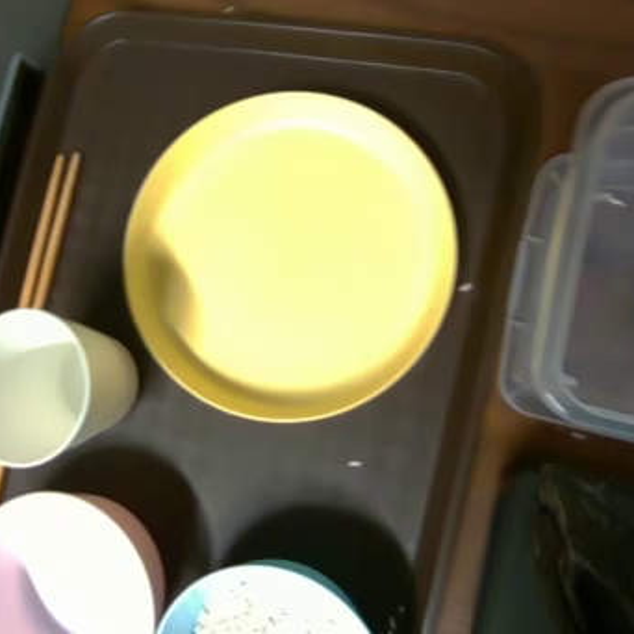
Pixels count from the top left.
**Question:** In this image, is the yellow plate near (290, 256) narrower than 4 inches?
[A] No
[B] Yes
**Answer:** A

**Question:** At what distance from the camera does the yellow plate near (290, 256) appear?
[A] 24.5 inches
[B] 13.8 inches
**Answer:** B

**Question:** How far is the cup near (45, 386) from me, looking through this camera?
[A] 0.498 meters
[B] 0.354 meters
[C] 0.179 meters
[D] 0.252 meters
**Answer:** B

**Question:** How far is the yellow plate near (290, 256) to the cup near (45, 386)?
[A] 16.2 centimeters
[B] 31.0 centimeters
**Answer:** A

